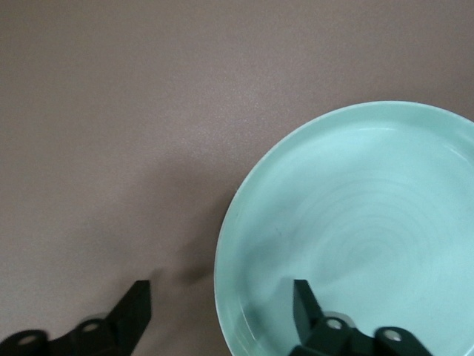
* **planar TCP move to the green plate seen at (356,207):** Right by 78 mm, then up by 47 mm.
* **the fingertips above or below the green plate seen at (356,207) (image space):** Below.
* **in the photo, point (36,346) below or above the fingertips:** Below.
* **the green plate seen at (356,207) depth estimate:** 164 mm.
